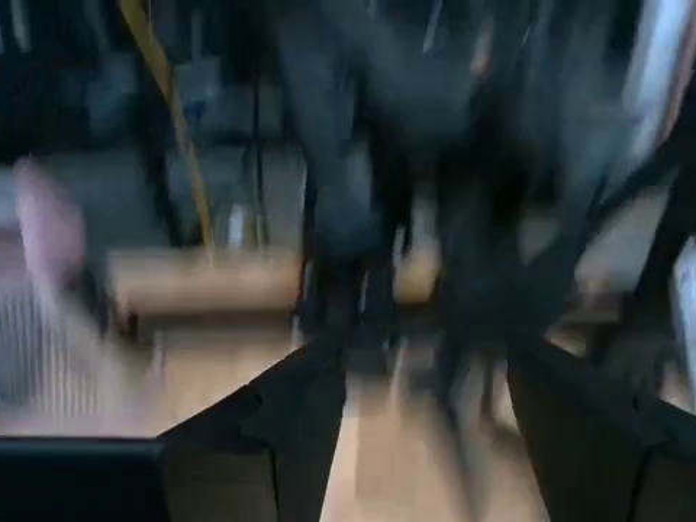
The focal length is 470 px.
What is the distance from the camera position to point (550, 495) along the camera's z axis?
8.2cm

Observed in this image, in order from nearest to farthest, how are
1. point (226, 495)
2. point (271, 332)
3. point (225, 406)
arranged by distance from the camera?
point (226, 495)
point (225, 406)
point (271, 332)

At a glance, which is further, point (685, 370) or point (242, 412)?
point (685, 370)

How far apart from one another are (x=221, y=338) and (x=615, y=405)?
543 mm

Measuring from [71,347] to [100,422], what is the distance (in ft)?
0.297

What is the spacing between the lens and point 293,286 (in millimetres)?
622

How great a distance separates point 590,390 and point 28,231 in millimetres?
442

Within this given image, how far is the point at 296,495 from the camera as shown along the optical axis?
6.9 centimetres

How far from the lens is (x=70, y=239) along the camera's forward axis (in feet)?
1.398

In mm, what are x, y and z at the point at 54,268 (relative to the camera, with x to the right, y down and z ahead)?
(-247, 7, 413)

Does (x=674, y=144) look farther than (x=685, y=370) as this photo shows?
No

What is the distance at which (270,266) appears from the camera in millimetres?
669

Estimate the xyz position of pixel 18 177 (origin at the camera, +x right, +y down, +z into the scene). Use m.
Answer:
(-0.263, -0.067, 0.392)

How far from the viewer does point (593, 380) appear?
75mm

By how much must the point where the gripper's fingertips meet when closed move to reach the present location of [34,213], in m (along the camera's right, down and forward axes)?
(-0.270, -0.058, 0.286)

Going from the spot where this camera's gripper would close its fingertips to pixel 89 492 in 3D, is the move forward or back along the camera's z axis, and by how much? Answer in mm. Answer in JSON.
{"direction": "back", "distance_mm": 71}

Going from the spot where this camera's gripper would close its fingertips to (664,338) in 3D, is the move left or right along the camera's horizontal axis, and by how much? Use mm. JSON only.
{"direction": "right", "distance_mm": 324}

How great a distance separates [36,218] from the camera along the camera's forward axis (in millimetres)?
395

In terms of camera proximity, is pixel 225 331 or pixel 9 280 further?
pixel 225 331

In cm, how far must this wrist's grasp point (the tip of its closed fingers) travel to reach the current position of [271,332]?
48.0

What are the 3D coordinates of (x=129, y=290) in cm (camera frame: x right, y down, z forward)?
(-28.4, 3.9, 63.2)

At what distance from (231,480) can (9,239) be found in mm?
443

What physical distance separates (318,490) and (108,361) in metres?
0.450

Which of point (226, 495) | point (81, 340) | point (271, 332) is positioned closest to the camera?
point (226, 495)

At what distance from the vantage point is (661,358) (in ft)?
1.533

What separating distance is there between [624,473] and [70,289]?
1.518ft

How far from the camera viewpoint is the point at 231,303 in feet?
2.007
